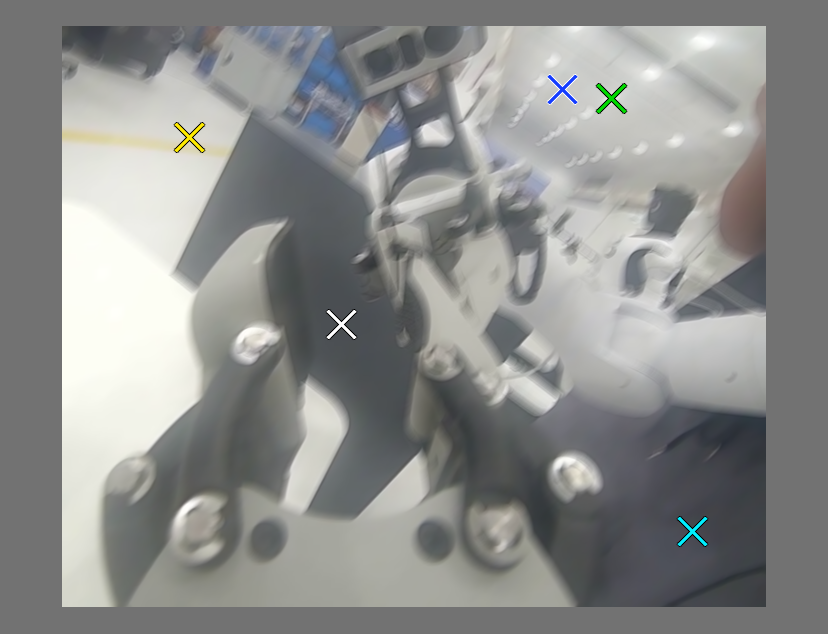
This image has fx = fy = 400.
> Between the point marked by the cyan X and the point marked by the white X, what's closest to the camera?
I'd say the point marked by the cyan X.
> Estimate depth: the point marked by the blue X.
Close to 6.04 m.
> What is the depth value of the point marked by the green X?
Around 5.97 m.
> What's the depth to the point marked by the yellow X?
Maybe 3.03 m.
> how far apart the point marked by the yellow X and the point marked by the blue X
approx 5.60 m
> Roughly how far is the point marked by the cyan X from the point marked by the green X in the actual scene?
That's roughly 7.14 m.
